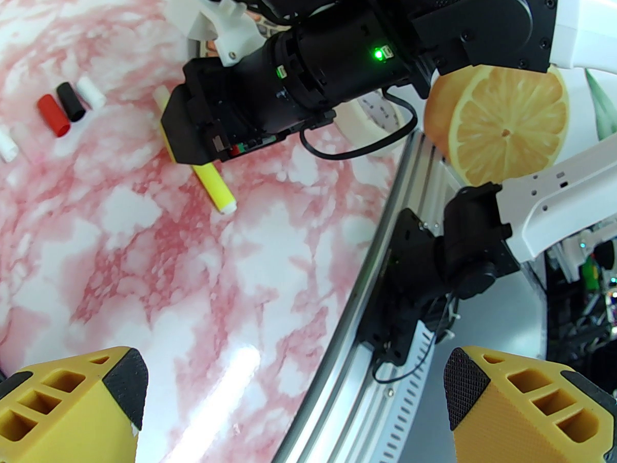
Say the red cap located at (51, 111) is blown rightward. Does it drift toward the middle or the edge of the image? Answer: The middle
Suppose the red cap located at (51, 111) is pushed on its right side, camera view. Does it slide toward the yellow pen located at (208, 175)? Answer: No
